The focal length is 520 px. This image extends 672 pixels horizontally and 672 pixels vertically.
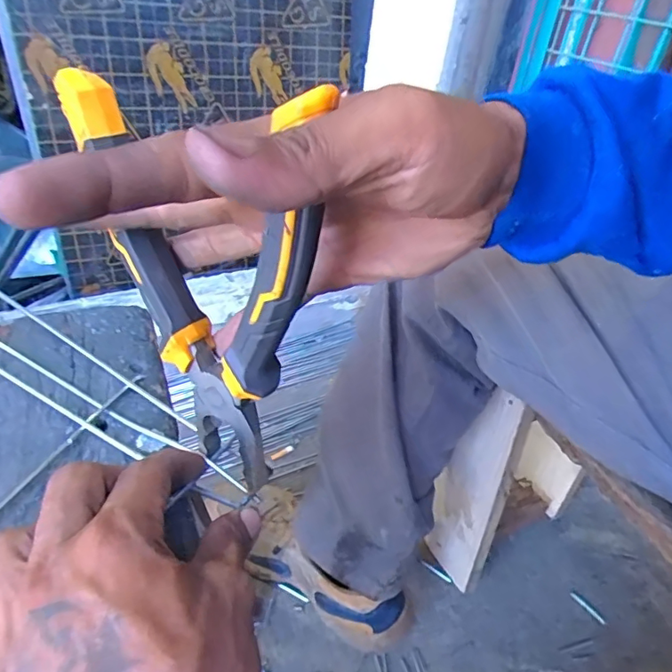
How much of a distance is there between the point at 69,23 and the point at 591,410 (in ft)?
2.90

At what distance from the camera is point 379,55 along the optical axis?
93.9cm

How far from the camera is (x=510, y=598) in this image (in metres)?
0.64

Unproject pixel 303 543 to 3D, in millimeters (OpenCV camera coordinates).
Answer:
(-34, 221, 553)

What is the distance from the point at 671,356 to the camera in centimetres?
30.1

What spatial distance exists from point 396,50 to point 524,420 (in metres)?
0.76

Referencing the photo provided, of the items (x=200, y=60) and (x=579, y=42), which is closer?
(x=579, y=42)

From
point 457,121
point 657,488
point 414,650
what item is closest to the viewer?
point 457,121

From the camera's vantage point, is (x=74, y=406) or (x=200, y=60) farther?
(x=200, y=60)

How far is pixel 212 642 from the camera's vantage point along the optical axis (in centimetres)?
16.4

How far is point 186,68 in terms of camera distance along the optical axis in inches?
34.49

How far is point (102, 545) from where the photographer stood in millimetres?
174

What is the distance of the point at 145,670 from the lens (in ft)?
0.49

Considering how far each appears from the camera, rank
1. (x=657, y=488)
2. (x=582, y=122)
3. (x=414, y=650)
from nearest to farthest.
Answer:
(x=582, y=122) → (x=657, y=488) → (x=414, y=650)

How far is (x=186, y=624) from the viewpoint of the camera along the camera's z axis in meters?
0.16

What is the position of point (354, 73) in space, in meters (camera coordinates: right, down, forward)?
(0.036, -0.521, 1.031)

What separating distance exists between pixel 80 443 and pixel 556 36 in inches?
34.35

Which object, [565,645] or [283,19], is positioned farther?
[283,19]

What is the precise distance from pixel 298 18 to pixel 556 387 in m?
0.87

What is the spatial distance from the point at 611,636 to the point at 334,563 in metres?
0.36

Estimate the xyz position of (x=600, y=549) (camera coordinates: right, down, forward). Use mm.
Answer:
(355, 287, 699)

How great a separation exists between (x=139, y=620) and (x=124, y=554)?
0.077 feet

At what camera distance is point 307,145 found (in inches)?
5.39
